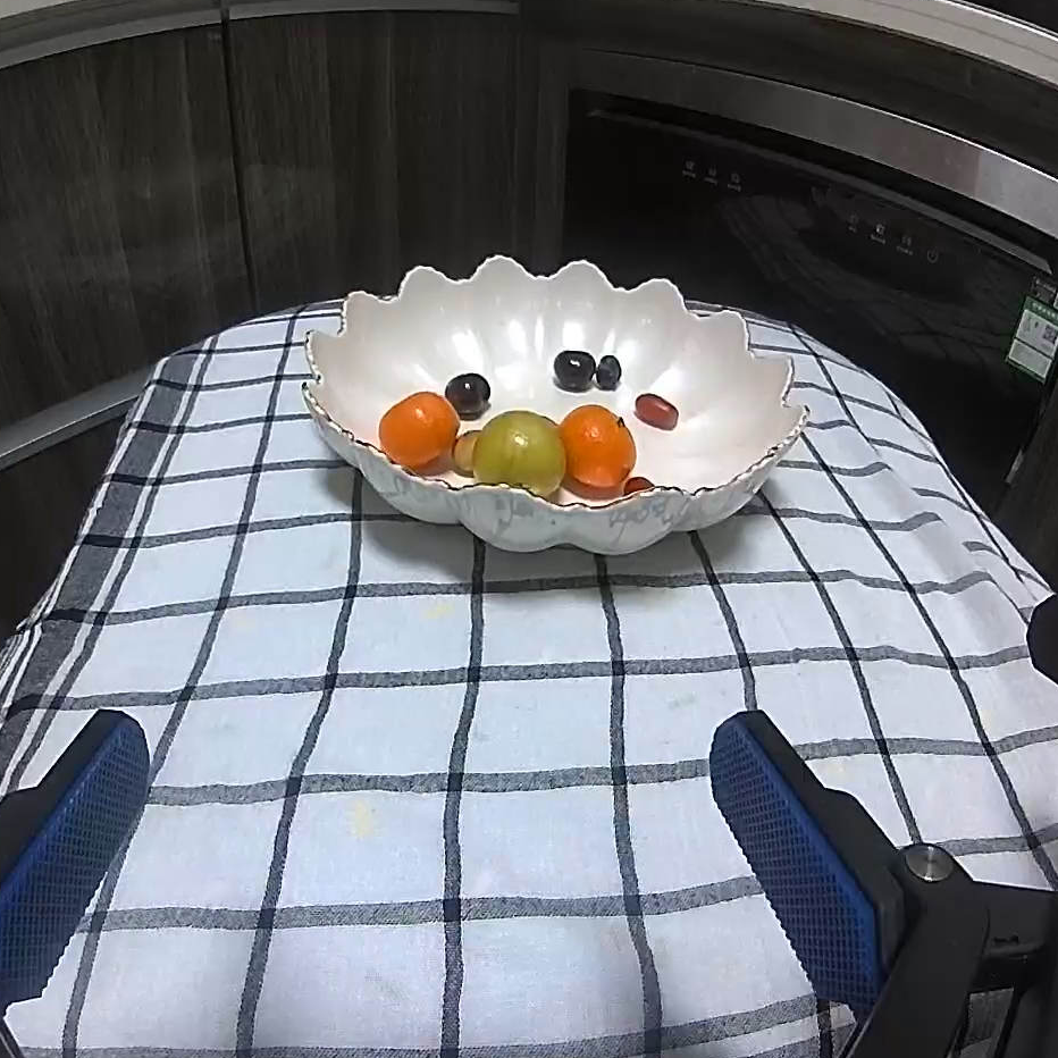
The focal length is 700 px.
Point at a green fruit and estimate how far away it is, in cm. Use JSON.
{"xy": [522, 446], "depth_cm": 34.4}
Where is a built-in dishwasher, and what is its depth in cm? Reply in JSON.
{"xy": [920, 251], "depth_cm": 47.9}
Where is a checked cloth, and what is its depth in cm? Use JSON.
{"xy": [434, 932], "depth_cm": 20.2}
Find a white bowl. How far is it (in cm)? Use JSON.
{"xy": [496, 322], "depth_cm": 48.7}
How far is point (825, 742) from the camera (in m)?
0.252
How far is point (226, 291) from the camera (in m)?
0.624
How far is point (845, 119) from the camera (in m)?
0.472
